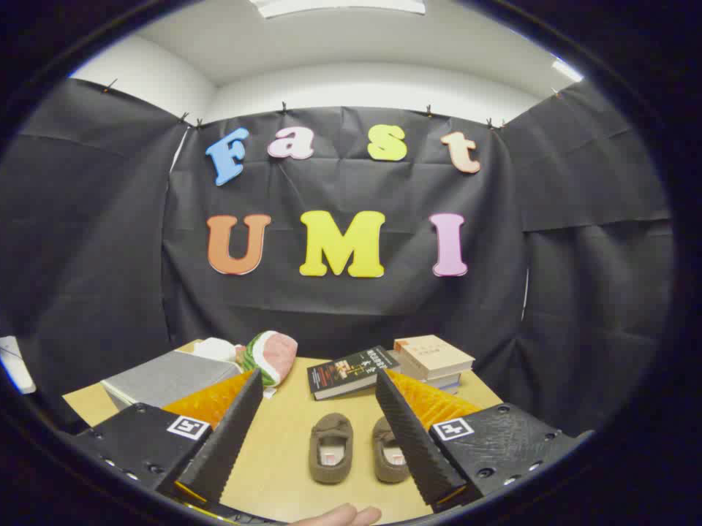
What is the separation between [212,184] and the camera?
1.015m

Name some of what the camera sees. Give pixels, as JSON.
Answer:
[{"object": "table", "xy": [286, 445]}, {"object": "grey box", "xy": [169, 378]}]

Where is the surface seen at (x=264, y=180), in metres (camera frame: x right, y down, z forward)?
(-0.408, -0.459, 1.018)

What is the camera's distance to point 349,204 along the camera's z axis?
1001 mm

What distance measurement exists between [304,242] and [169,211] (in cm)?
79.0

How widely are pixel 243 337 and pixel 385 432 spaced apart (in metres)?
0.850

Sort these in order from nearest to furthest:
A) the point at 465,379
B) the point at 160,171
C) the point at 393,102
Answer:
the point at 465,379 < the point at 160,171 < the point at 393,102

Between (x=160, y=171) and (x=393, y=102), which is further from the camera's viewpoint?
(x=393, y=102)

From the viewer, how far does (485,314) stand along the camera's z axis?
95.3 centimetres

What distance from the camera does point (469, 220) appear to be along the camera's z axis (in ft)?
3.160

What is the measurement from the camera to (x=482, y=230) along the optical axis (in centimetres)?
96.5

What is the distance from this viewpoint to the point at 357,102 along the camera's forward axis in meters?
1.019

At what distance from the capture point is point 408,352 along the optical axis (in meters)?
0.658

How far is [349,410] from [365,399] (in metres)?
0.071

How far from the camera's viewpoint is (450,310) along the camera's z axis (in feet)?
3.170

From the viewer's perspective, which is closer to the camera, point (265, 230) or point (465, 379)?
point (465, 379)

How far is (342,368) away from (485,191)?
1.060 metres

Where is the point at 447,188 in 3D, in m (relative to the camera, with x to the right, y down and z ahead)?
(0.462, -0.397, 0.992)
